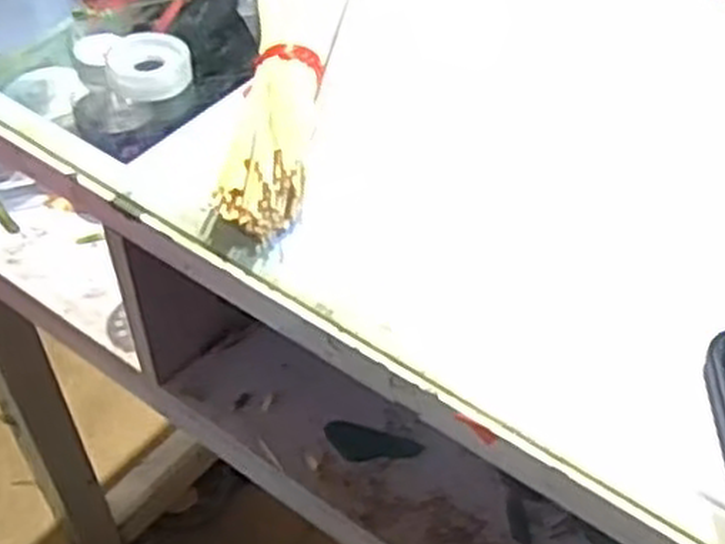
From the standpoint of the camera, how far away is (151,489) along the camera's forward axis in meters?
1.18

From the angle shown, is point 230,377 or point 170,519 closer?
point 230,377

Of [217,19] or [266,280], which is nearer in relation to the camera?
[266,280]

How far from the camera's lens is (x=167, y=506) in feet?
3.90

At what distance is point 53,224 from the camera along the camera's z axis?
2.387ft

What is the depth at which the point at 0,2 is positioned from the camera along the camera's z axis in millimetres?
694

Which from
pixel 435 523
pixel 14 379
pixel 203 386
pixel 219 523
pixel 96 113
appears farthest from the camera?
pixel 219 523

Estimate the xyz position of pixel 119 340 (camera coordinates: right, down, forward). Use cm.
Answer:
(-16.9, 4.8, 63.8)

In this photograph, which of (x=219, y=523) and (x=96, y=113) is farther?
(x=219, y=523)

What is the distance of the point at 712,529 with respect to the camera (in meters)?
0.37

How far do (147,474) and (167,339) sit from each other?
602 mm

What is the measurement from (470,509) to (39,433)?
1.812 feet

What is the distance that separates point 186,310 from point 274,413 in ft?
0.34

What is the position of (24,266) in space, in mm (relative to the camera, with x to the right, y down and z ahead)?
(-254, -4, 693)

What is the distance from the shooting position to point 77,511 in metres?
1.03

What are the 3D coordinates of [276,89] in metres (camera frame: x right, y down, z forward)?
(-0.049, -0.102, 0.524)

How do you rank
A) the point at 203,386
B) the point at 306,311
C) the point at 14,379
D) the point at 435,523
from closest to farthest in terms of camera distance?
the point at 306,311, the point at 435,523, the point at 203,386, the point at 14,379

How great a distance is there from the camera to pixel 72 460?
3.253 ft

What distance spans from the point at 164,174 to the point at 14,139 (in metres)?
0.10

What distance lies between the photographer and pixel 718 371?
0.41 m

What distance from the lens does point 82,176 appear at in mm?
516

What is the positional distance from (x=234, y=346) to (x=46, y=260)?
174 millimetres

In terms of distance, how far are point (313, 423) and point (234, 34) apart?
10.77 inches
